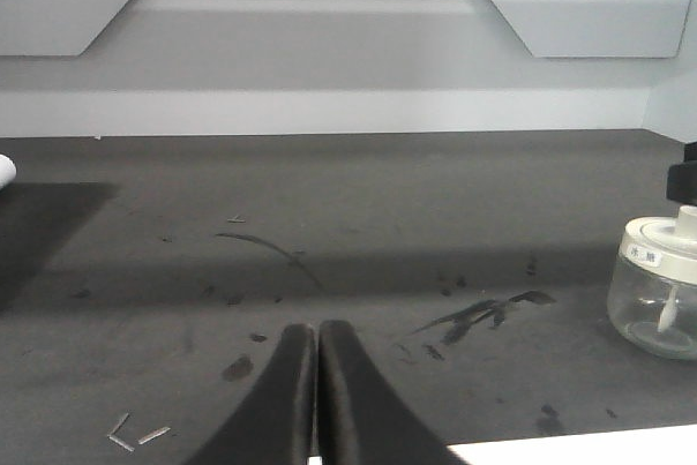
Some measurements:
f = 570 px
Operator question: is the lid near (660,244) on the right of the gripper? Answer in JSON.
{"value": true}
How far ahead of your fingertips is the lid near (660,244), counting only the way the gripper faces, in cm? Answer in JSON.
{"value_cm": 24.9}
